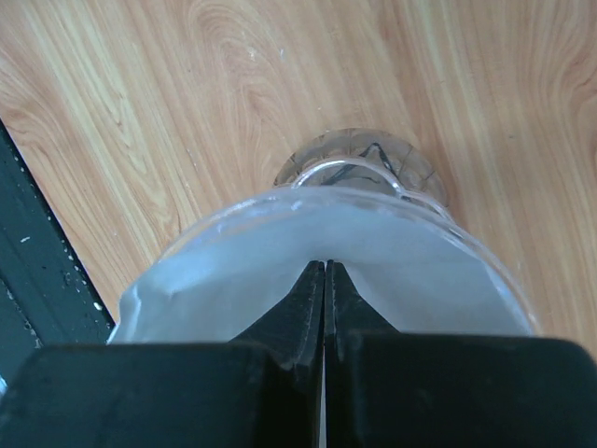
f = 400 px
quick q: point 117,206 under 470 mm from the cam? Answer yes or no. yes
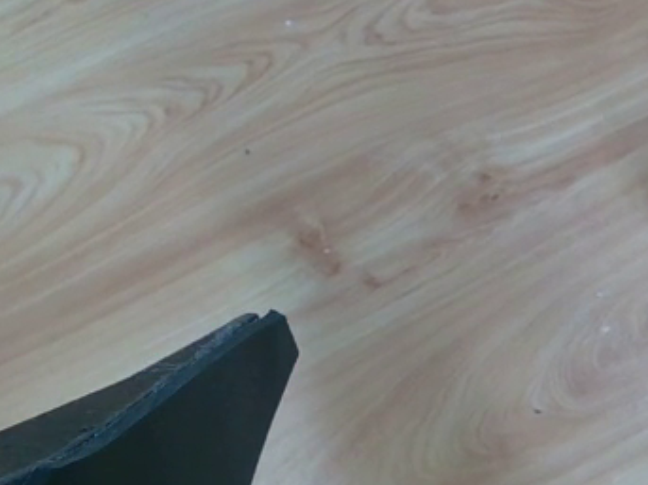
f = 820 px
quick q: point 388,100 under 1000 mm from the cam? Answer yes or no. yes
